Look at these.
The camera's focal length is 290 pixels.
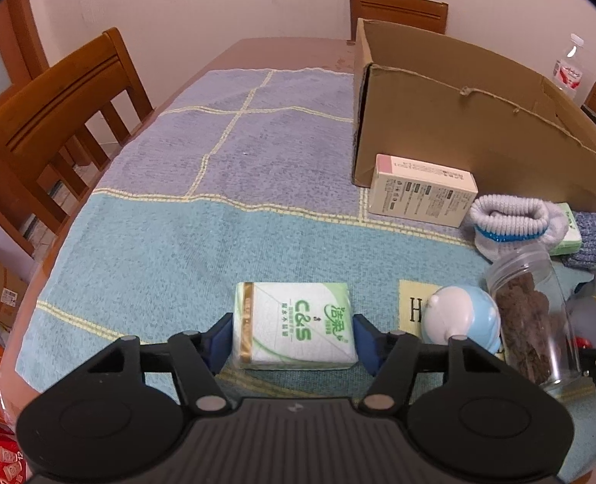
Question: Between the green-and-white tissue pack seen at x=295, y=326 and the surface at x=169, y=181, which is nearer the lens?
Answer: green-and-white tissue pack seen at x=295, y=326

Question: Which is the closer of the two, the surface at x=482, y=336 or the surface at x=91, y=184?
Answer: surface at x=482, y=336

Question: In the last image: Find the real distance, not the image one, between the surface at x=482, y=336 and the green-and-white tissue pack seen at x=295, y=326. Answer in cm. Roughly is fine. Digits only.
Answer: 10

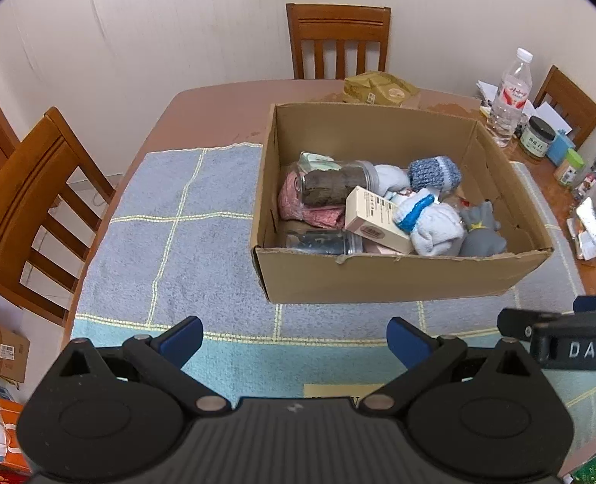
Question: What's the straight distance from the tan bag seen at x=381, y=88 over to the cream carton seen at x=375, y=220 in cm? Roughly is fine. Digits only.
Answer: 33

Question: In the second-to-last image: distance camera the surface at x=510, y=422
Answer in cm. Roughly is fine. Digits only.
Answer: 4

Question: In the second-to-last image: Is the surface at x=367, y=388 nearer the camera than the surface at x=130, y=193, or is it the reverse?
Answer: surface at x=367, y=388

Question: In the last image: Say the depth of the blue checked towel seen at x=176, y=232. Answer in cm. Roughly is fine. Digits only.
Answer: 34

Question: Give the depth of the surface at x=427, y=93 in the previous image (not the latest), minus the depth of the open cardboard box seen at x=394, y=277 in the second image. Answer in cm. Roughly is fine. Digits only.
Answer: -8

